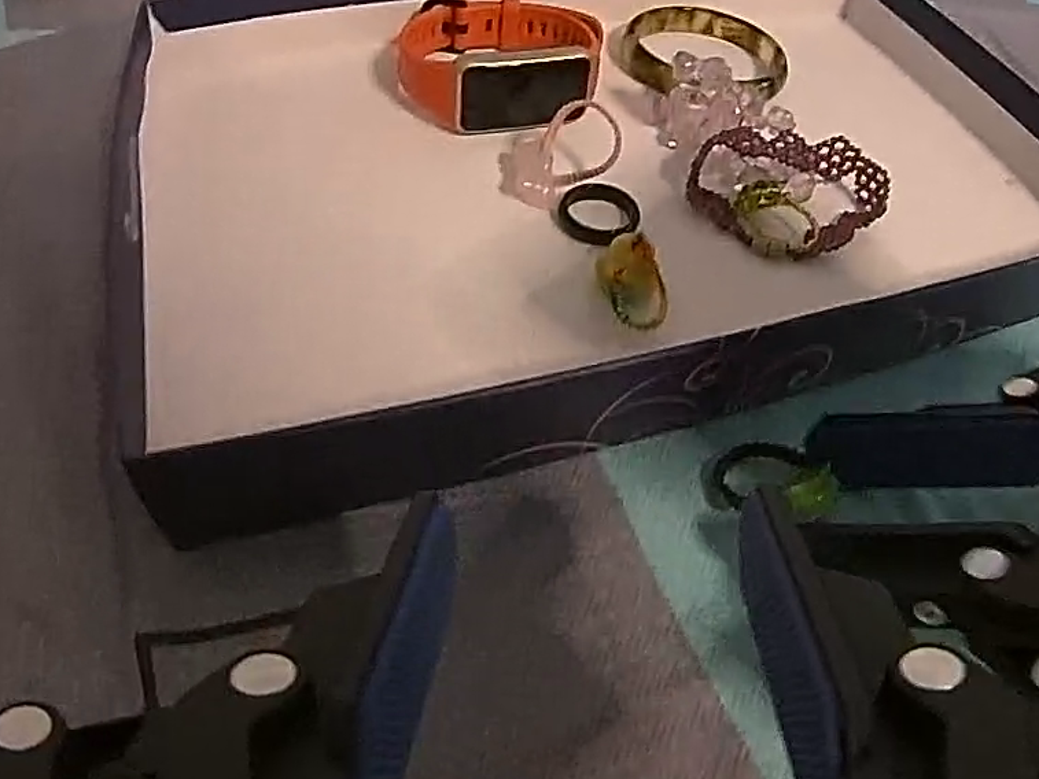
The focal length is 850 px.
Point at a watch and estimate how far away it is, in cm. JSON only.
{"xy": [475, 66], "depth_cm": 23.5}
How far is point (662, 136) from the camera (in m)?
0.264
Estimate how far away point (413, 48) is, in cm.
25.1
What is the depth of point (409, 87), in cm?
25.3
